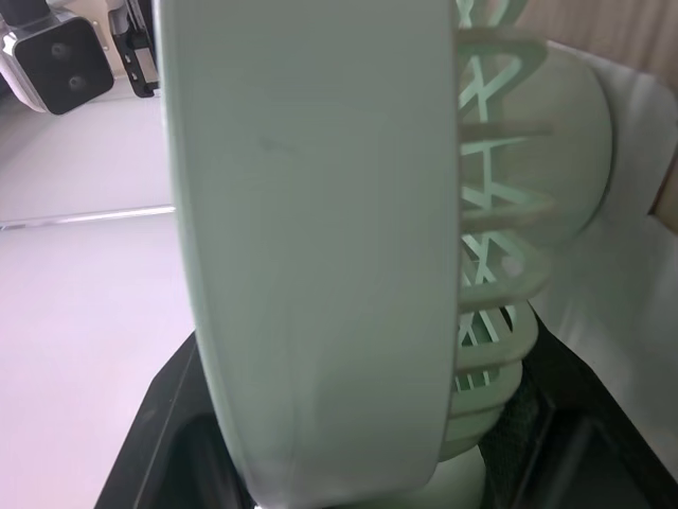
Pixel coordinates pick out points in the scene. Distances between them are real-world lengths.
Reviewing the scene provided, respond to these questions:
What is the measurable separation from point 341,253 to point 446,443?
0.034 metres

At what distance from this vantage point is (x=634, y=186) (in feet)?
0.303

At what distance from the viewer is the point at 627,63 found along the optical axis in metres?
0.092

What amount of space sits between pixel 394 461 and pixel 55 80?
10.04 inches

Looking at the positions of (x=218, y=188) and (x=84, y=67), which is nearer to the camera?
(x=218, y=188)

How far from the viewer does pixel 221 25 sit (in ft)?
0.163

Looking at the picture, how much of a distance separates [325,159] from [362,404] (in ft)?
0.109

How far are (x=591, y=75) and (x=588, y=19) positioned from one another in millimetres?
15

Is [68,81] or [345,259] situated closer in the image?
[345,259]

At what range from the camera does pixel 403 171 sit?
5.5cm

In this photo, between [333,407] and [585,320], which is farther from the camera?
[585,320]

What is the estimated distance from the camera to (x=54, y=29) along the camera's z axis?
0.687ft

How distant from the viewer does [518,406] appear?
0.065 m

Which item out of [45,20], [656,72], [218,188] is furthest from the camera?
[45,20]

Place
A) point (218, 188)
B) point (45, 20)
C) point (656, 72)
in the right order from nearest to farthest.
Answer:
point (218, 188) < point (656, 72) < point (45, 20)

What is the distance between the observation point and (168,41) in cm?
4.9

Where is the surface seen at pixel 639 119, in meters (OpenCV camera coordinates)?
(0.066, -0.030, 0.090)

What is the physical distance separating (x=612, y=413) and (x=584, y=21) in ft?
0.313

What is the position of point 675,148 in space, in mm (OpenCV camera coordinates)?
(68, -21, 82)

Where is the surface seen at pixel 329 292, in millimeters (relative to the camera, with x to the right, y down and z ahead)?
(-1, 5, 55)

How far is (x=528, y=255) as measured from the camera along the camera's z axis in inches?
2.71

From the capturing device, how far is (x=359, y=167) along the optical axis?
5.4cm

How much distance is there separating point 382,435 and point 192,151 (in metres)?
0.046
